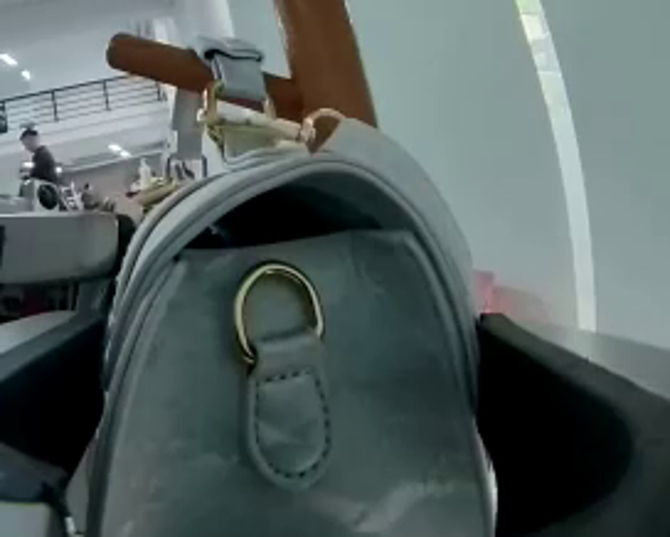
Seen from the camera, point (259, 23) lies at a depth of 1.382 meters.
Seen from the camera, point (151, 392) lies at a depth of 0.069 meters.
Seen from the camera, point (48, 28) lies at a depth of 1.947 meters.
